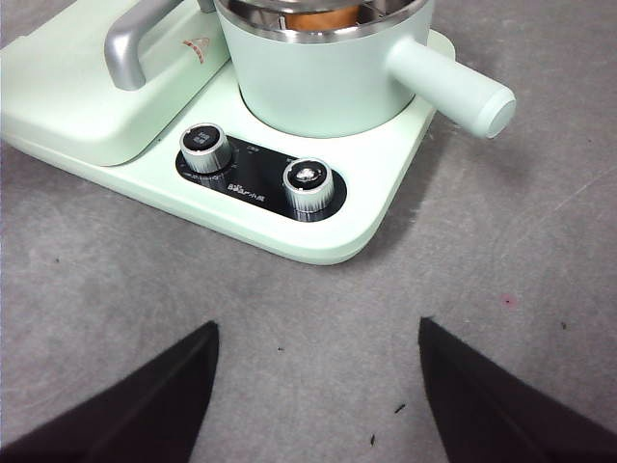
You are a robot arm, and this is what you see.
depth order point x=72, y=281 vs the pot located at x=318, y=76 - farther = point x=72, y=281
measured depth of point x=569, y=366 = 28.1 cm
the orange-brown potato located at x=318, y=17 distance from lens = 26.4 cm
